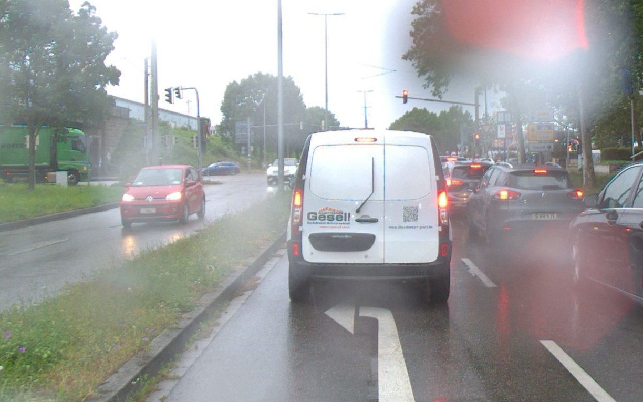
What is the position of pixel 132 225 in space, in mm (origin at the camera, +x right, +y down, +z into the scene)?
(-4835, 593, 22333)

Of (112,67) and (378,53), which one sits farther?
(112,67)

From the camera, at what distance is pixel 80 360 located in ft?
19.0

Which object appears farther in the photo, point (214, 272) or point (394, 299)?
point (214, 272)

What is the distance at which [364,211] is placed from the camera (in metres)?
8.67

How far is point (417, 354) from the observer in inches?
337

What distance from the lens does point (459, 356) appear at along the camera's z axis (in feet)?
27.9

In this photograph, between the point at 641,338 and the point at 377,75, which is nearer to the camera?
the point at 641,338

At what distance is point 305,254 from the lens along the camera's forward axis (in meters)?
8.79

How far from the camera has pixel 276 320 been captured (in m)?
8.39

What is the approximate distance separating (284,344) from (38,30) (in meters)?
29.5

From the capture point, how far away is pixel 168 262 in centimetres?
1112

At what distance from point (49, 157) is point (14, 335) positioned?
5337cm

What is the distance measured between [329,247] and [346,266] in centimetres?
25

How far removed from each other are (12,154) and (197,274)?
162ft

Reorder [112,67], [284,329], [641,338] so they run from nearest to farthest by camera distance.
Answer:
[641,338]
[284,329]
[112,67]

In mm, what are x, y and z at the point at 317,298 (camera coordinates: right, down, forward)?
(-38, 939, 8716)

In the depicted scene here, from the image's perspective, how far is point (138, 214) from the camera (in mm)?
22186

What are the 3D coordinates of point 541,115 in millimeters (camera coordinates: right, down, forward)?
(12136, -4457, 45929)

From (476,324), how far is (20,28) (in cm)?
3049

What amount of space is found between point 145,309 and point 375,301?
234 cm

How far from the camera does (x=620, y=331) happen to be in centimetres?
755

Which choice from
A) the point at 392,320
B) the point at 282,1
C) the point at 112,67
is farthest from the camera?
the point at 112,67
